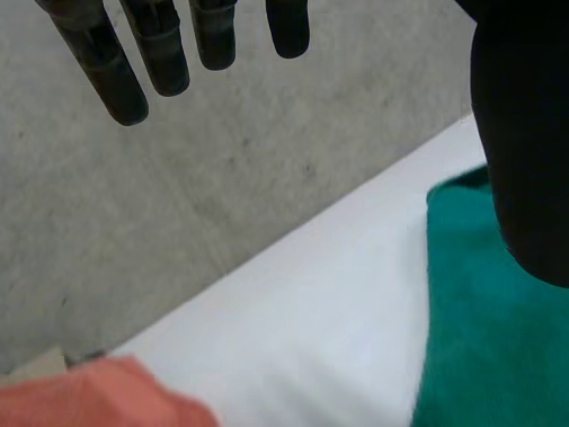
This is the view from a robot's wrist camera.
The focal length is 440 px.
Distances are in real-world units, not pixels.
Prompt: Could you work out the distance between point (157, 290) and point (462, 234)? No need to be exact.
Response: approximately 18 inches

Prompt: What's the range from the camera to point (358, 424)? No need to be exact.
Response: approximately 11 inches

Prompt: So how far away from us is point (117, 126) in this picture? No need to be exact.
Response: approximately 25 inches

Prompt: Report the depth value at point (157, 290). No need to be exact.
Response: approximately 26 inches

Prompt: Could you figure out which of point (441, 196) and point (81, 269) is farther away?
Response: point (81, 269)

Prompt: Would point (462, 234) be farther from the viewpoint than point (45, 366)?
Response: no

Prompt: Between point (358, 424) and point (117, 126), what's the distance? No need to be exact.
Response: approximately 21 inches

